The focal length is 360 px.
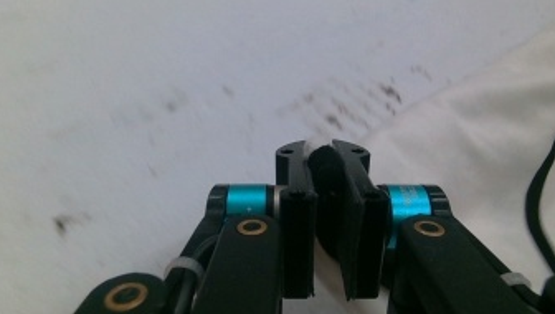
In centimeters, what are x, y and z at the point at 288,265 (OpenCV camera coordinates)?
(0.3, 2.5, 8.3)

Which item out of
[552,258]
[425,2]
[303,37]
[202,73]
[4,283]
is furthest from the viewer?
[425,2]

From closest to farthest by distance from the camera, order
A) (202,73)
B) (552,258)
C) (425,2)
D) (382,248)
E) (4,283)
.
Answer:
(382,248)
(4,283)
(552,258)
(202,73)
(425,2)

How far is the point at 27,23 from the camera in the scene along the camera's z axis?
0.220 metres

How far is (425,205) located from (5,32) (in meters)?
0.248

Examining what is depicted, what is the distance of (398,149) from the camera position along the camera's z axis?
17.9cm

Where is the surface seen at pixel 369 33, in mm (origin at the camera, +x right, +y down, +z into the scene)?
(64, -85, 248)

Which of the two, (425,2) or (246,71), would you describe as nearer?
(246,71)

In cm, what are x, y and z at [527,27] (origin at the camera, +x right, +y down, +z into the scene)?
(19.7, -10.2, 27.7)

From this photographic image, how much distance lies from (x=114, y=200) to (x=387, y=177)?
124 millimetres

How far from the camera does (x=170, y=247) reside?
5.69 inches

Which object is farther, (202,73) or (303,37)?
(303,37)

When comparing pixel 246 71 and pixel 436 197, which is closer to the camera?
pixel 436 197

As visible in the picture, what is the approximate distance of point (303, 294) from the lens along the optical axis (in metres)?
0.085

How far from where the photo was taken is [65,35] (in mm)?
217

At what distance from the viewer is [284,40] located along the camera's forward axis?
0.235 metres

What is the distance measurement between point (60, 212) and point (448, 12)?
0.292 metres

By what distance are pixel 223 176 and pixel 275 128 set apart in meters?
0.040

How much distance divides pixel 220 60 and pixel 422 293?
185mm

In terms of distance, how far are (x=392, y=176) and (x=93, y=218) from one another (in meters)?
0.135

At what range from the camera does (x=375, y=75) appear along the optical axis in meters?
0.223

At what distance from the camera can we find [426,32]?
0.846 ft

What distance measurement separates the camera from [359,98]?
208mm
